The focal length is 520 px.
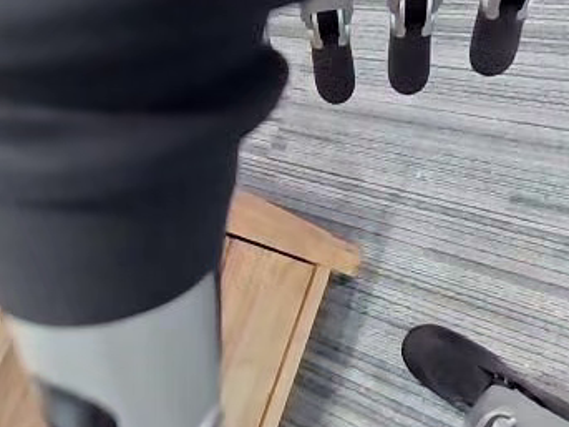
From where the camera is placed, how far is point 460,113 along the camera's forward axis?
0.703 metres

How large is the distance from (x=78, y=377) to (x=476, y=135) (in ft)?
2.247

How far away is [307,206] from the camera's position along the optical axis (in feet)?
2.610

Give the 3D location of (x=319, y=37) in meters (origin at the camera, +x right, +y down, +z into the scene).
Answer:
(0.011, -0.057, 0.167)

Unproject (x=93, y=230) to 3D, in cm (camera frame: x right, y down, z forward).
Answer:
(-2.2, 0.2, 6.1)

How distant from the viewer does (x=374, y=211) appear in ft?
2.403

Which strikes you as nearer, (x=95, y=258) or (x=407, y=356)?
(x=95, y=258)

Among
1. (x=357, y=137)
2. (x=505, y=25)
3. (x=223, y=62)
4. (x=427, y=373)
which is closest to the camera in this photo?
(x=223, y=62)

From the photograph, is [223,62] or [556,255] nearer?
[223,62]

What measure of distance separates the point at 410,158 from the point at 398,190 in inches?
1.90

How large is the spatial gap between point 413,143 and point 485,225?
0.501 feet

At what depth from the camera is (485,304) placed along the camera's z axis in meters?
0.631

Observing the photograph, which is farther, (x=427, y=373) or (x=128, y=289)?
(x=427, y=373)

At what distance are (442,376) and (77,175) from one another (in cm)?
56.6

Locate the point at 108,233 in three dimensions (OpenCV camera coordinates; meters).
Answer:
(-0.020, 0.002, 0.062)

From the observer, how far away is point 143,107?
56 millimetres

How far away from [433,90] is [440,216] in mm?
187

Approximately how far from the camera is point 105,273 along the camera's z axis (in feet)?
0.214

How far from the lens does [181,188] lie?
63 mm

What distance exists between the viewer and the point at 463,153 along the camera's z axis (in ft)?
2.250

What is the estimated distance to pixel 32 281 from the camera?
6.5 cm

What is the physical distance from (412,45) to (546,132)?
548 millimetres

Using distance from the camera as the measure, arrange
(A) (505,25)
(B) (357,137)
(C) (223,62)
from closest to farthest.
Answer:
1. (C) (223,62)
2. (A) (505,25)
3. (B) (357,137)
